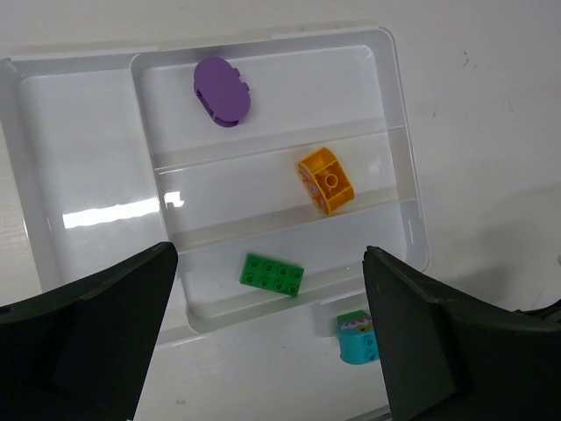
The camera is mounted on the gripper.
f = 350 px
> If the camera wanted to lean toward the white tray near [80, 175], which way would it lean, left or right?
A. right
B. left
B.
> Suppose the white tray near [80, 175] moved straight down the image without any sideways drift. Would it end up in the left half of the frame?
A. yes
B. no
A.
